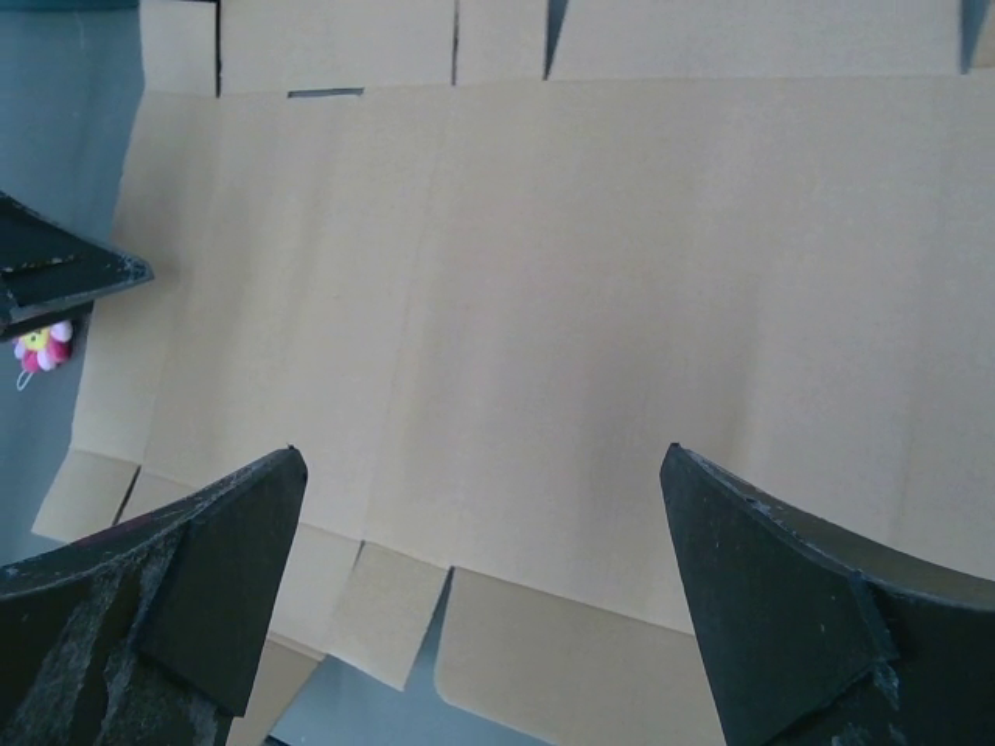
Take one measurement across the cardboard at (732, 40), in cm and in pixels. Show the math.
True span ≈ 17.6 cm
Edge pixels: (558, 40), (960, 40)
Span in pixels = 960 - 558 = 402 px
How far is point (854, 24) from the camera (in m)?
0.264
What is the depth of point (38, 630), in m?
0.062
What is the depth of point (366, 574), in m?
0.321
